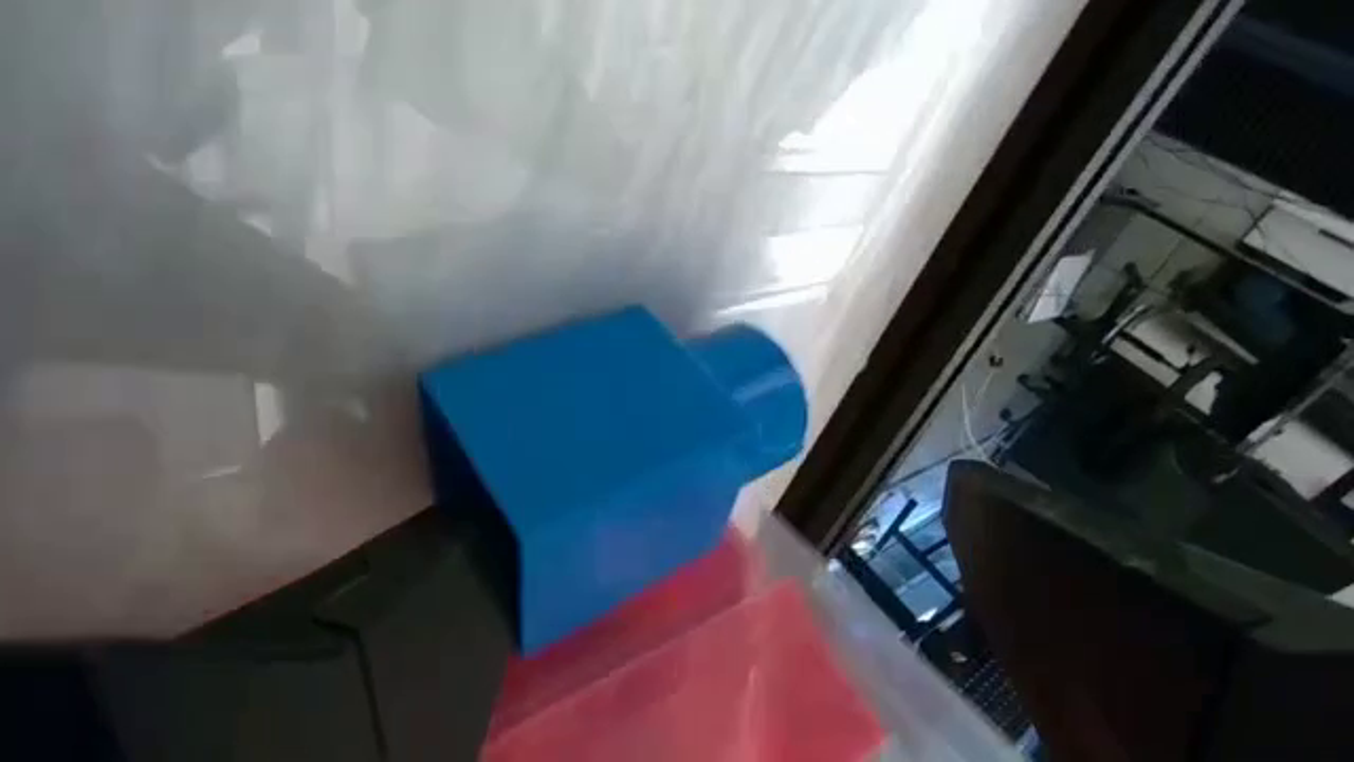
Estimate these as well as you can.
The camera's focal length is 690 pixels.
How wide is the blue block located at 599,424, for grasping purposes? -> ~4.3 centimetres
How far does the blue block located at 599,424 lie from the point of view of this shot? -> ~9.7 centimetres
